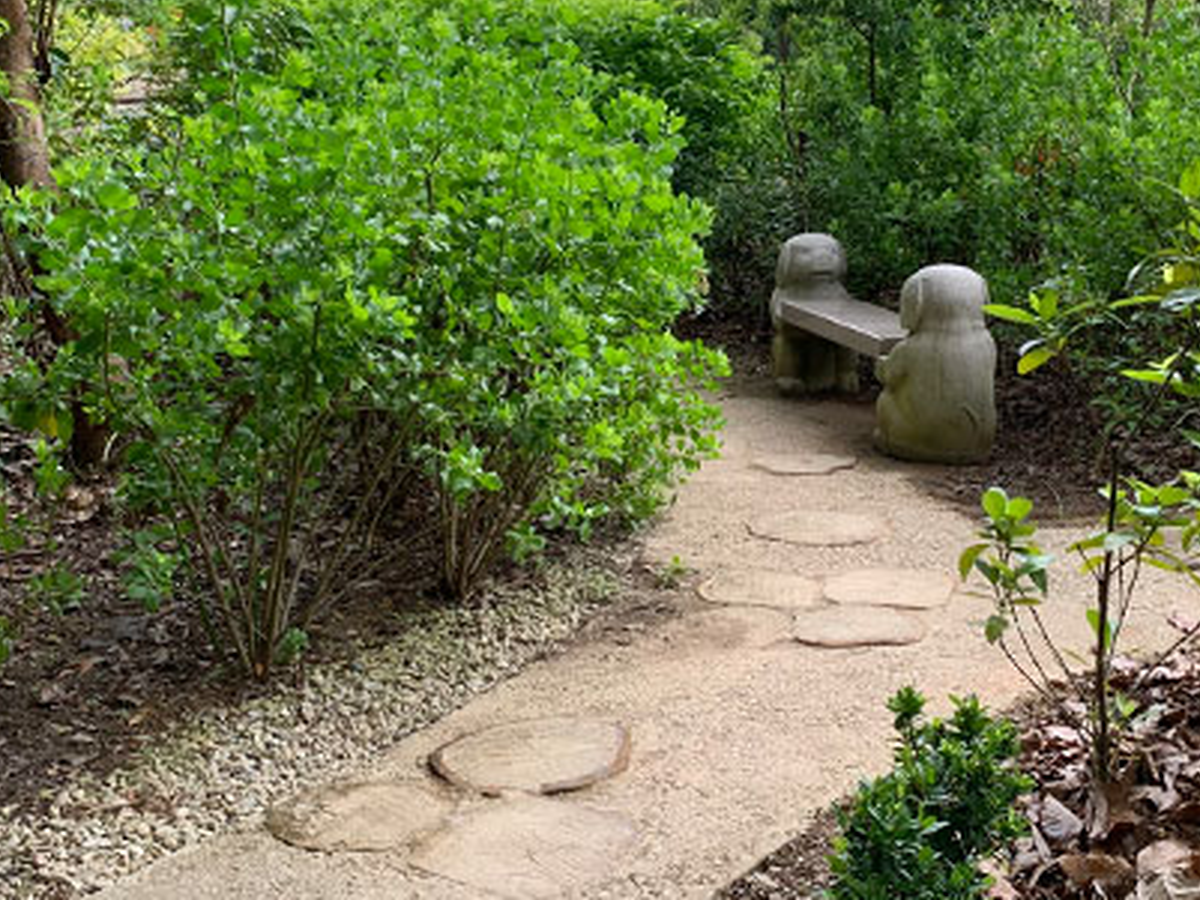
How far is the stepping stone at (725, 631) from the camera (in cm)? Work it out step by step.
Edges: (665, 629), (785, 629)
True size: about 32.2 cm
Size in the image = 785 - 665 = 120 px
Focal length: about 1430 px
Depth = focal length * true size / size in the image = 1430 * 32.2 / 120 = 383.7 cm
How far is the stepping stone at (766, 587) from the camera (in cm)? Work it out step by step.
Edges: (698, 585), (820, 593)
True size: about 35.5 cm
Size in the image = sqrt((820 - 698)^2 + (593 - 585)^2) = 122 px
Depth = focal length * true size / size in the image = 1430 * 35.5 / 122 = 416.1 cm
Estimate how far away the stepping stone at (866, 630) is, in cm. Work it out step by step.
Edges: (792, 627), (926, 627)
True size: about 35.4 cm
Size in the image = 926 - 792 = 134 px
Depth = focal length * true size / size in the image = 1430 * 35.4 / 134 = 377.8 cm
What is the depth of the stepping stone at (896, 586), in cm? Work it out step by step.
Edges: (824, 583), (951, 592)
True size: about 36.8 cm
Size in the image = sqrt((951 - 824)^2 + (592 - 583)^2) = 127 px
Depth = focal length * true size / size in the image = 1430 * 36.8 / 127 = 414.4 cm
